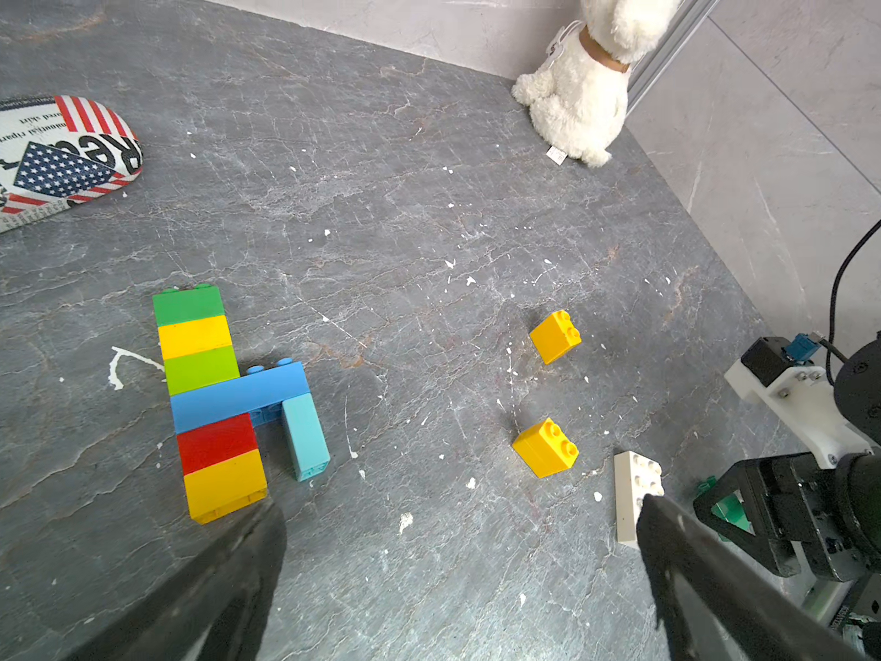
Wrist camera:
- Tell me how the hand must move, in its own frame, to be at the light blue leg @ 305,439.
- 8.6 cm to the left; 5.9 cm down; 8.9 cm forward
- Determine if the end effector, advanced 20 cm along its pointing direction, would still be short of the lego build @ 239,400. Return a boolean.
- false
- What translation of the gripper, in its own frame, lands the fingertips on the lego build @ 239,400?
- 11.9 cm to the left; 3.8 cm down; 9.4 cm forward
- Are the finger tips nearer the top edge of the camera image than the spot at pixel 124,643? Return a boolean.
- true
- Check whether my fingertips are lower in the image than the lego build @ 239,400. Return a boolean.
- true
